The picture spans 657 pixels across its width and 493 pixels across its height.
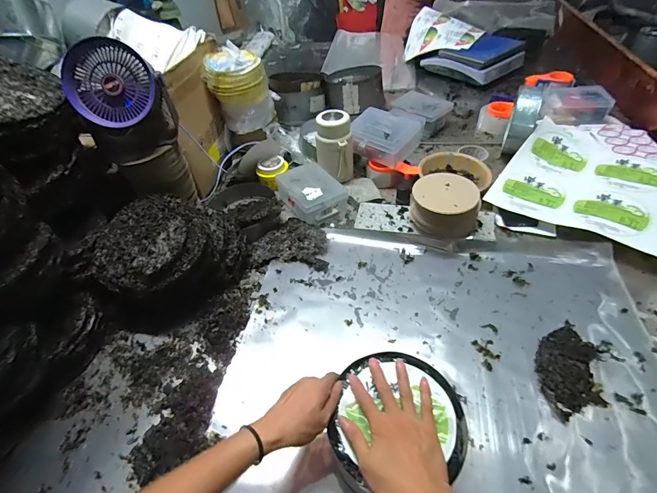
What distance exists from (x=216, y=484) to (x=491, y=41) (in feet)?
5.805

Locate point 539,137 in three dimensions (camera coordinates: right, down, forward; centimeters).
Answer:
(58.0, -30.0, 96.6)

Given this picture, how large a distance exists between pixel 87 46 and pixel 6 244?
15.97 inches

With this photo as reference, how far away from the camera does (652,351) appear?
61.5cm

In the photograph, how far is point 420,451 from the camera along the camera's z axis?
16.04 inches

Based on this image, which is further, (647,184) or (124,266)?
(647,184)

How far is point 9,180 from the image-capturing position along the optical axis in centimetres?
58.2

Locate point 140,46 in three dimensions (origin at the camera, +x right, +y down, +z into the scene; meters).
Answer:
(-0.518, -0.550, 0.968)

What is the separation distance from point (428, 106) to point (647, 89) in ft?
2.014

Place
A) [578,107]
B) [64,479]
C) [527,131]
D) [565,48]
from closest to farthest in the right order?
[64,479] < [527,131] < [578,107] < [565,48]

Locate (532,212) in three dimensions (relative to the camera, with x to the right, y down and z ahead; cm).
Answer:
(49.7, -8.3, 85.7)

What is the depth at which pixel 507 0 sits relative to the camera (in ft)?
6.076

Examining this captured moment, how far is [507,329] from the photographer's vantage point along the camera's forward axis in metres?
0.665

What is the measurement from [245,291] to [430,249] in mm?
435

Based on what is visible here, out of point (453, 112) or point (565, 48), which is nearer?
point (453, 112)

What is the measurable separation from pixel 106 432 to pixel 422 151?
3.521 ft

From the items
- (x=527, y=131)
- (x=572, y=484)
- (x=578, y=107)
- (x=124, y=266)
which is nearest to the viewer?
(x=572, y=484)

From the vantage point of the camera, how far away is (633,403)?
1.809 feet

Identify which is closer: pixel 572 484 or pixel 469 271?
pixel 572 484

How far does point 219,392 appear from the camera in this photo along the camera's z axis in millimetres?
622

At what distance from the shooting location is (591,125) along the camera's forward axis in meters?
1.125

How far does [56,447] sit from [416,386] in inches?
23.38

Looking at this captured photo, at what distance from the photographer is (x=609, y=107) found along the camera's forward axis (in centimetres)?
110.4
